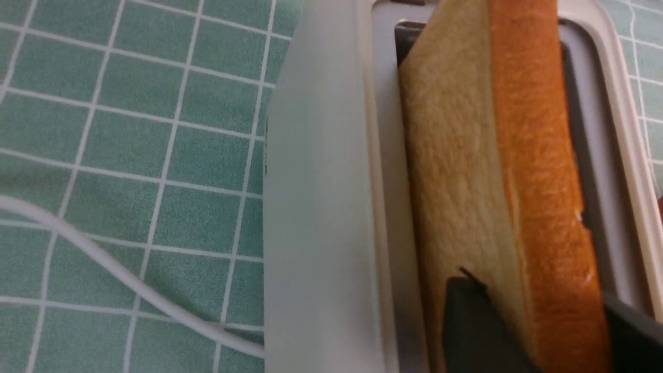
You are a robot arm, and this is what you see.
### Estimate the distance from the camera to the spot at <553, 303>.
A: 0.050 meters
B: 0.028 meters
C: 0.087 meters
C

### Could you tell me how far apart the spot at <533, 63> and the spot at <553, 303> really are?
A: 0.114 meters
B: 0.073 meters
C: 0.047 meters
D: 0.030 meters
C

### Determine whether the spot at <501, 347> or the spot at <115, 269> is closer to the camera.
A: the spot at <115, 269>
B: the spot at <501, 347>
B

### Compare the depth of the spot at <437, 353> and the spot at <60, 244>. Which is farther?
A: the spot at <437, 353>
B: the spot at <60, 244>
B

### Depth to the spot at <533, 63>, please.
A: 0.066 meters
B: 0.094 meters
B

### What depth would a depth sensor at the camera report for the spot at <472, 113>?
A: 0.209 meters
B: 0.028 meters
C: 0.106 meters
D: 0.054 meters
C

